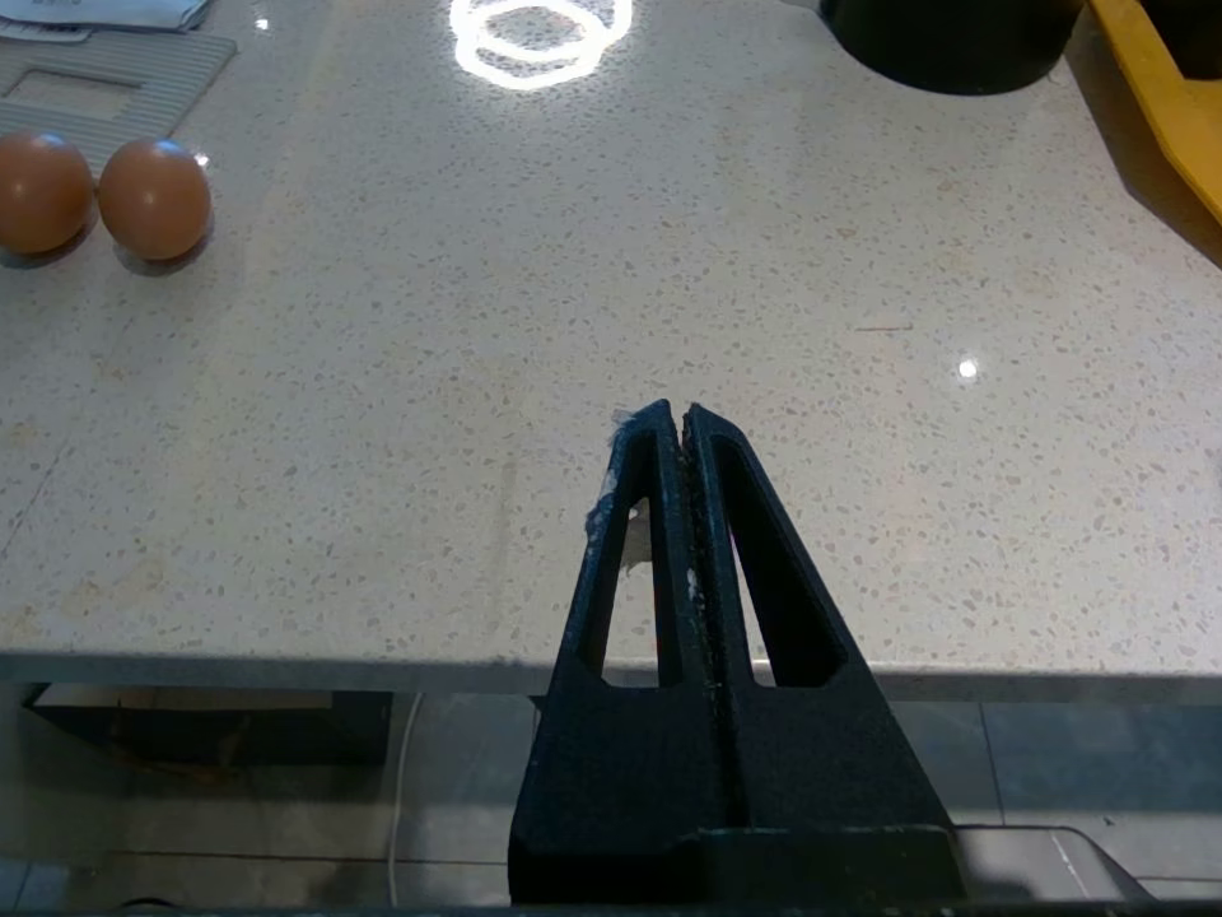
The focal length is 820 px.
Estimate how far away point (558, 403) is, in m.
0.34
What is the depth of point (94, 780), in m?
1.00
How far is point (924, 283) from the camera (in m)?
0.37
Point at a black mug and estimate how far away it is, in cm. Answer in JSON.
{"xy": [960, 46], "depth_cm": 42.9}
